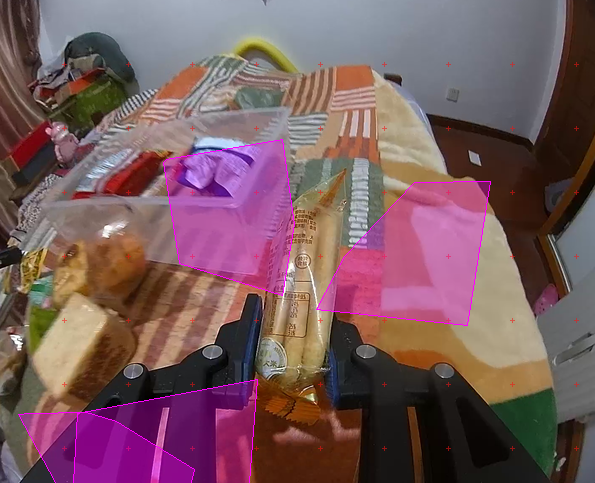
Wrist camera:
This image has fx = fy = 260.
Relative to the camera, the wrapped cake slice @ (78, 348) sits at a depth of 11.0 centimeters.
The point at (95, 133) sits 88.3 centimeters from the camera.
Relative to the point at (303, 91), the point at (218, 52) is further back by 64.7 centimeters.
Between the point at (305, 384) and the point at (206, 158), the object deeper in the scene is the point at (206, 158).
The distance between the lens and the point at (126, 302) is 17.1 centimeters.
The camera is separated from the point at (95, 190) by 20.0 centimeters.
